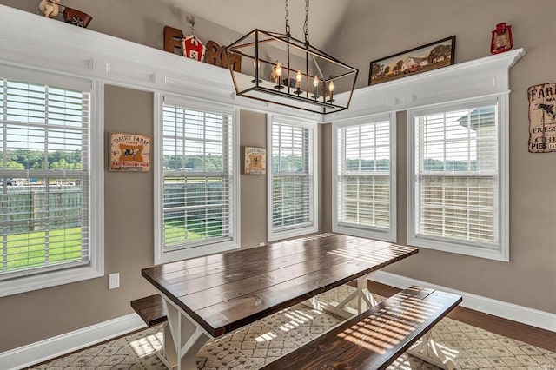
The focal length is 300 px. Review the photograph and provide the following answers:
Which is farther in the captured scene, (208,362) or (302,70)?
(302,70)

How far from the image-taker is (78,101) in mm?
2623

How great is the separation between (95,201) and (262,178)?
6.34 ft

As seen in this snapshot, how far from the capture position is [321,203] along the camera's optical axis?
482 centimetres

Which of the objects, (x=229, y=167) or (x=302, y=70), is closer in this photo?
(x=229, y=167)

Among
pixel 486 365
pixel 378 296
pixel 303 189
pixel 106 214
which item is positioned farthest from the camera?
pixel 303 189

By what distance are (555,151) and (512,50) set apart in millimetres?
1035

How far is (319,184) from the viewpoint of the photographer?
479cm

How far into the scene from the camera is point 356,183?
4453mm

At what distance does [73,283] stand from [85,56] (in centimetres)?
193

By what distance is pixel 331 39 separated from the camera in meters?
4.54

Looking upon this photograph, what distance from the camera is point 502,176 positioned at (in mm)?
3082

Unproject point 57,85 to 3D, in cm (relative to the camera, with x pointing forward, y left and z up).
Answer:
(249, 181, 82)

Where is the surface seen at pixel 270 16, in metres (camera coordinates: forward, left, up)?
(3.79, 0.09, 2.11)

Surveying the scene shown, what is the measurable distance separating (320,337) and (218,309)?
71 centimetres

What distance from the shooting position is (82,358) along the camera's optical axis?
2.42 meters

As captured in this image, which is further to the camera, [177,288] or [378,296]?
[378,296]

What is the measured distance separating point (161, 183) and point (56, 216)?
0.90 metres

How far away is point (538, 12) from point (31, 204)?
15.7ft

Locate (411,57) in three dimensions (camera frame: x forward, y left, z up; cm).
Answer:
(374, -164, 157)

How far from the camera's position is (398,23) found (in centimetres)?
386

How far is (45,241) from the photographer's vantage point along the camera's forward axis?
97.9 inches

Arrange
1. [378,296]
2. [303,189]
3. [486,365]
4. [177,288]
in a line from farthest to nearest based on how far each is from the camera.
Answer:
[303,189], [378,296], [486,365], [177,288]
